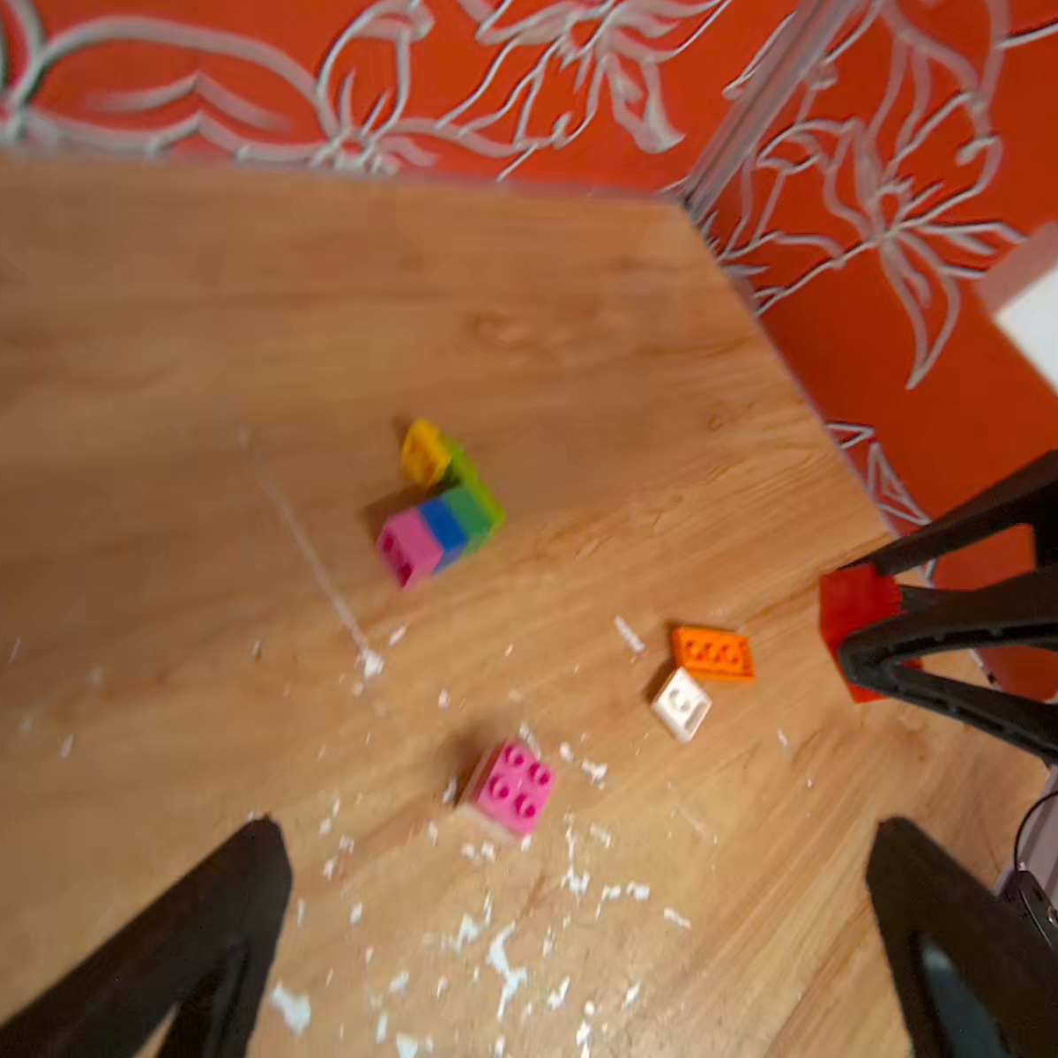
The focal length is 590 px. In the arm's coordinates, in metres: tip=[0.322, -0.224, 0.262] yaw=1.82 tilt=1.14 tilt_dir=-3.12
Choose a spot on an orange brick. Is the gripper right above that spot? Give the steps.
Orange brick: pixel (715, 655)
Where the gripper would land: (338, 923)
Error right in the picture ≈ 0.226 m
Error up in the picture ≈ 0.157 m
Picture right, in the arm's axes = (cos(yaw), sin(yaw)) = (cos(1.82), sin(1.82)) = (-0.247, 0.969)
Picture up, in the arm's axes = (-sin(yaw), cos(yaw)) = (-0.969, -0.247)
Move = error right × picture right + error up × picture up = 0.226 × (-0.247, 0.969) + 0.157 × (-0.969, -0.247) = (-0.208, 0.180) m
Target = tip + move = (0.322, -0.224) + (-0.208, 0.180) = (0.114, -0.044) m
Distance to move = √((-0.208)² + 0.180²) = 0.275 m
Lined up (within 0.02 m)? 0.275 ≥ 0.02, so no
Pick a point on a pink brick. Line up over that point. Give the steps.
Pink brick: pixel (409, 548)
Where the gripper would land: (338, 923)
Error right in the picture ≈ -0.004 m
Error up in the picture ≈ 0.164 m
Picture right, in the arm's axes = (cos(yaw), sin(yaw)) = (cos(1.82), sin(1.82)) = (-0.247, 0.969)
Picture up, in the arm's axes = (-sin(yaw), cos(yaw)) = (-0.969, -0.247)
Move = error right × picture right + error up × picture up = -0.004 × (-0.247, 0.969) + 0.164 × (-0.969, -0.247) = (-0.158, -0.044) m
Target = tip + move = (0.322, -0.224) + (-0.158, -0.044) = (0.164, -0.268) m
Distance to move = √((-0.158)² + (-0.044)²) = 0.164 m
Already lined up (within 0.02 m)? 0.164 ≥ 0.02, so no
